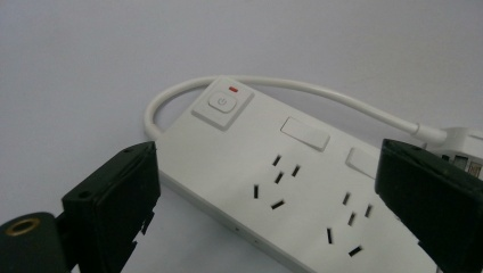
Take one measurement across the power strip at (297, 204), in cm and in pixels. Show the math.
Real size ~ 8.7 cm
Endpoints: (272, 255), (335, 128)
Size in the image = sqrt((335 - 272)**2 + (255 - 128)**2) = 142 px
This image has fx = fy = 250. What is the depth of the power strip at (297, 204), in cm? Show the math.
Distance from the camera = focal length * real size / size in the image = 250 * 8.7 / 142 = 15.3 cm
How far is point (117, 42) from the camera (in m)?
0.241
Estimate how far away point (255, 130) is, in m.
0.160
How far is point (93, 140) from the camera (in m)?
0.182
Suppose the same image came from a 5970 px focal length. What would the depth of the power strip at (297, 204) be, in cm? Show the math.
Distance from the camera = focal length * real size / size in the image = 5970 * 8.7 / 142 = 365.8 cm
